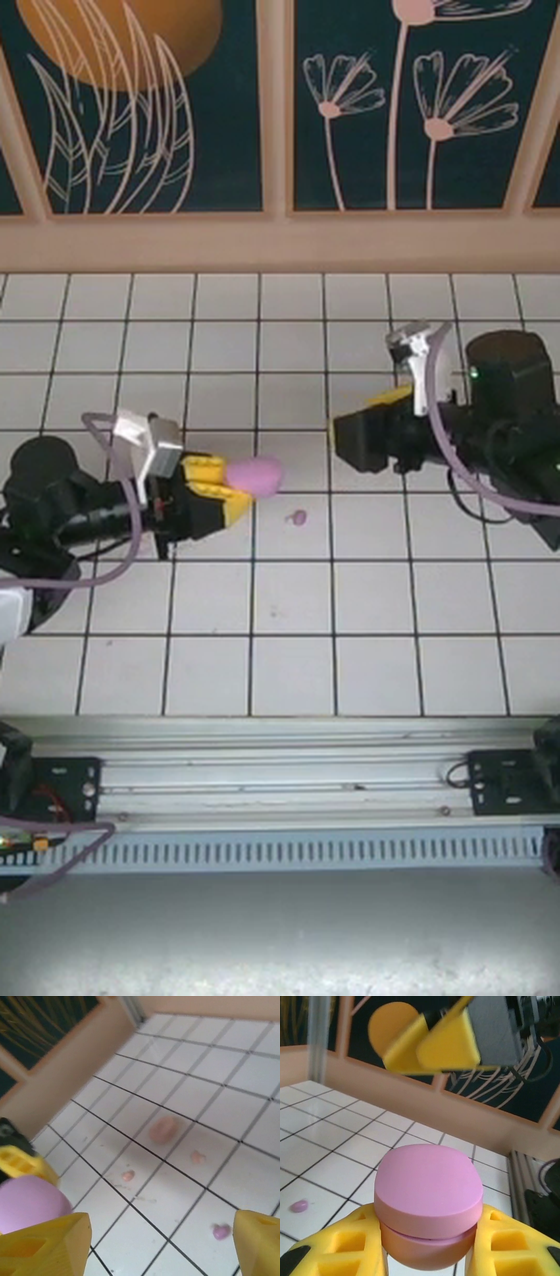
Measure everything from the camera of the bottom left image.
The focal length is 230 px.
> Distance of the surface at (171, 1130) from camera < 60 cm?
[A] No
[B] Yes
[B] Yes
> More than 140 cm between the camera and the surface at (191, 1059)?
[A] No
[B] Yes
[A] No
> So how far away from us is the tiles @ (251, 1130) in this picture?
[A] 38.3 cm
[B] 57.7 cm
[A] 38.3 cm
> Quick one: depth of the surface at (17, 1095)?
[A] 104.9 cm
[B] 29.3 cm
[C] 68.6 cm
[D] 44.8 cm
[C] 68.6 cm
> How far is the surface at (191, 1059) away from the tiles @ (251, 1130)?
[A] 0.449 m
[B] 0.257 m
[B] 0.257 m
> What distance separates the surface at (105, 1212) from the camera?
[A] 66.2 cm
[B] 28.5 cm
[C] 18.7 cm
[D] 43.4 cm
[D] 43.4 cm
